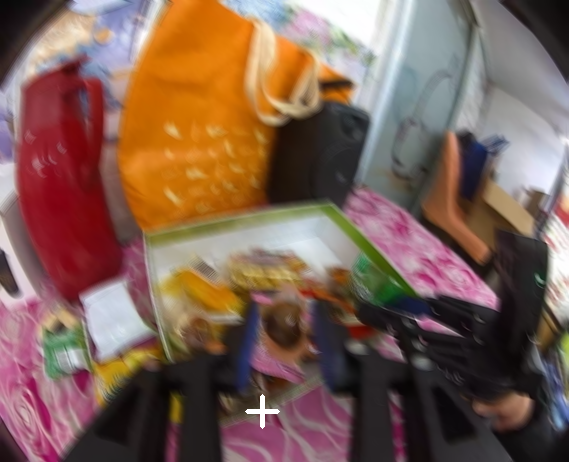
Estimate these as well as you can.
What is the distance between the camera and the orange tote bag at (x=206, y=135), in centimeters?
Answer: 24.4 cm.
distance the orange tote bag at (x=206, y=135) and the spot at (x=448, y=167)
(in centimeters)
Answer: 101.3 cm.
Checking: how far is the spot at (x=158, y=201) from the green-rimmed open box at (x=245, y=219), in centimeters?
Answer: 11.6 cm.
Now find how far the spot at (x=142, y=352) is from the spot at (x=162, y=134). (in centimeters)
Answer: 22.9 cm.
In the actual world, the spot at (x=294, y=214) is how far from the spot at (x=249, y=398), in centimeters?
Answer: 24.9 cm.
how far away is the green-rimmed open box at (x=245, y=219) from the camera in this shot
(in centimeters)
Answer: 27.8 cm.
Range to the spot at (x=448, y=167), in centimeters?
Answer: 74.9 cm.
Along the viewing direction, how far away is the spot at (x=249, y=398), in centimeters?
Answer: 14.9 cm.
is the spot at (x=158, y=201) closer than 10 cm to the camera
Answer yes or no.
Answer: No.
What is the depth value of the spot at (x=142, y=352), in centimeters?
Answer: 15.4 cm.
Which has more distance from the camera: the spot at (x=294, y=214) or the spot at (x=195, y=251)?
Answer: The spot at (x=294, y=214).
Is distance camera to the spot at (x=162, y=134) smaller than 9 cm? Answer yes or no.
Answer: No.
